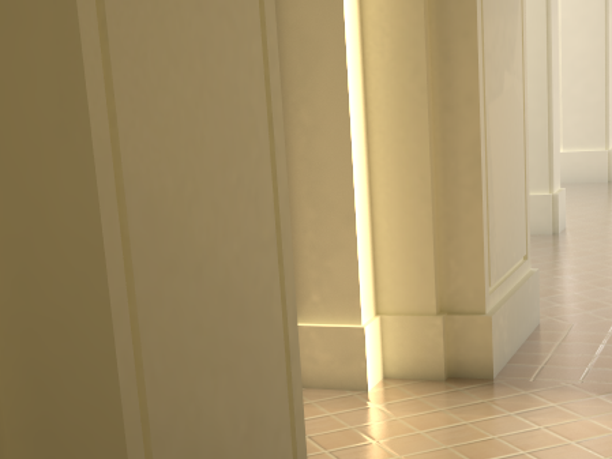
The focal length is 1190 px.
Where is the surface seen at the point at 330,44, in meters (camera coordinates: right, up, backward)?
(0.14, 1.12, -7.45)

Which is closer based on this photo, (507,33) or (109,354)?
(109,354)

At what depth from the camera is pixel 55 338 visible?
3.60 m

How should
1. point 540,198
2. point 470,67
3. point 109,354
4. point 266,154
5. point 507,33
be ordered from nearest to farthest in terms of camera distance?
point 109,354, point 266,154, point 470,67, point 507,33, point 540,198

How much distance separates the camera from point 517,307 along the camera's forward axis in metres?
8.43

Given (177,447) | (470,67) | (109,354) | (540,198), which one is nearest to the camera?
(109,354)

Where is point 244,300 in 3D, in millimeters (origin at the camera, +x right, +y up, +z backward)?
(-226, -262, -4381)

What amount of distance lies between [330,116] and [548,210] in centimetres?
577

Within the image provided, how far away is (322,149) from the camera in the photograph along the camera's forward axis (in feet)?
24.9

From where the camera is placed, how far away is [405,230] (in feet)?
25.6

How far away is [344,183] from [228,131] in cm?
335

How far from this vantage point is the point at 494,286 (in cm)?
813

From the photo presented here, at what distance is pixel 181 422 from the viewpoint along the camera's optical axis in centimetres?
391

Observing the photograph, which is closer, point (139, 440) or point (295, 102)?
point (139, 440)

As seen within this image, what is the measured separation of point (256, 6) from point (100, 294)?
1.47 m

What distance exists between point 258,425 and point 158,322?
89 centimetres

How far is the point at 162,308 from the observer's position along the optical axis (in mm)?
3804

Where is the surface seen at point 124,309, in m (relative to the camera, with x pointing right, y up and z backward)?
(-0.55, -0.24, -3.58)

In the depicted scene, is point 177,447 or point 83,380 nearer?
point 83,380

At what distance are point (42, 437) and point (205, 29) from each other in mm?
1474

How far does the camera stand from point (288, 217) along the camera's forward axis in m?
4.77

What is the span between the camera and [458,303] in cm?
785

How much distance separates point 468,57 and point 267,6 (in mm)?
3189
